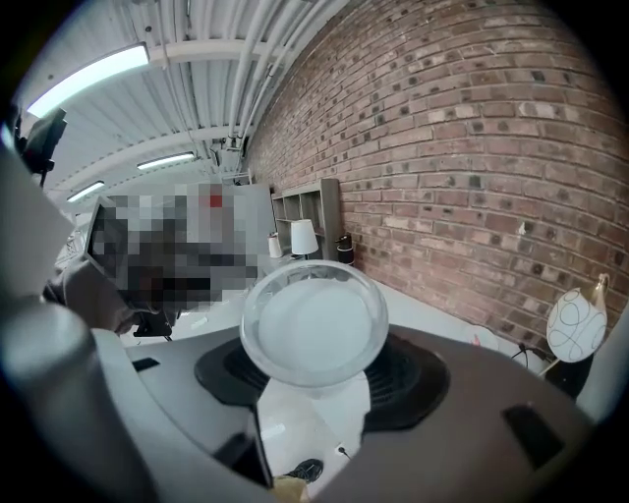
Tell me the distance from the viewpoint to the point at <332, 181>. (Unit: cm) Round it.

80 cm

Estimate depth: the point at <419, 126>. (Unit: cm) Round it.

38 cm

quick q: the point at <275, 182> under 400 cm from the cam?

yes

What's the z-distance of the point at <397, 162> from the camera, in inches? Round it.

20 in

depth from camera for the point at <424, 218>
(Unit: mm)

499 mm

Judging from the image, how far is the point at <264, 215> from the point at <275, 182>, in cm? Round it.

44 cm

